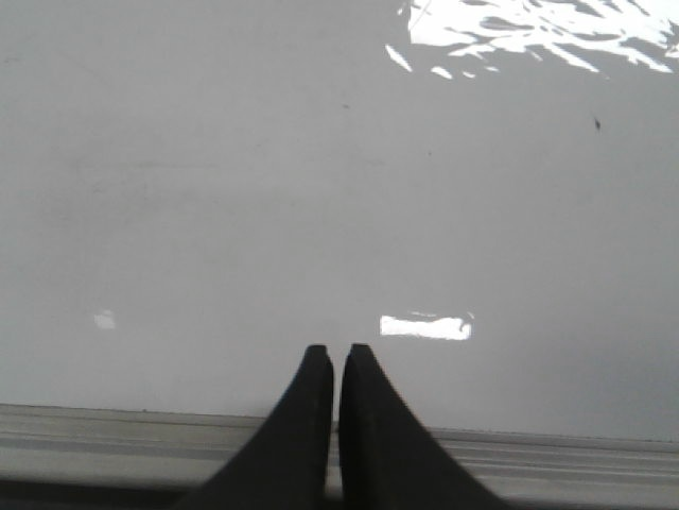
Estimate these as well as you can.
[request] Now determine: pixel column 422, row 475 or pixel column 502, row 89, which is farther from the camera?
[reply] pixel column 502, row 89
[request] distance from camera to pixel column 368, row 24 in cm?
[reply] approximately 18.0 cm
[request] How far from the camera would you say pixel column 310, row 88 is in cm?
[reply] approximately 17.7 cm
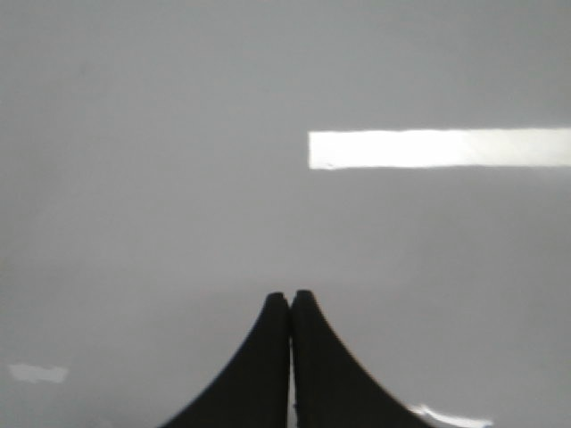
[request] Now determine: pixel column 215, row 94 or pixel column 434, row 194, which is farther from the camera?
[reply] pixel column 215, row 94
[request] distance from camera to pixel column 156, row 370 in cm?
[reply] approximately 21.0 cm
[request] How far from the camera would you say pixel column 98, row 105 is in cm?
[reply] approximately 26.9 cm
